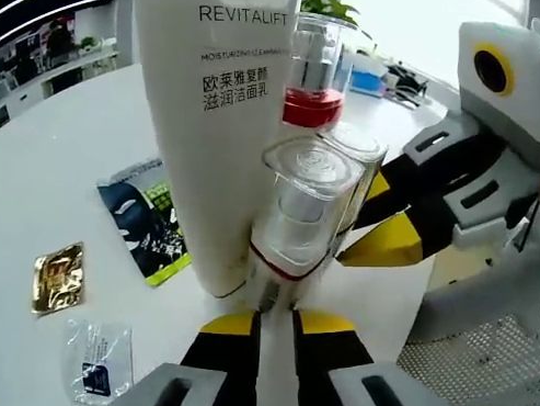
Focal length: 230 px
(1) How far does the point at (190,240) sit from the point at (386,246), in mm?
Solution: 91 millimetres or so.
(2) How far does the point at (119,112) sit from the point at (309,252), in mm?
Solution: 461 millimetres or so.
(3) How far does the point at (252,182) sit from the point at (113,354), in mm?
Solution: 149 millimetres or so.
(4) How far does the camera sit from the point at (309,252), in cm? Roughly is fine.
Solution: It's 8 centimetres away.
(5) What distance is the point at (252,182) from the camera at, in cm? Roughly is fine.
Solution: 8 centimetres.
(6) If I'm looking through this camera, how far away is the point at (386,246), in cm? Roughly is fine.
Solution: That's 10 centimetres.
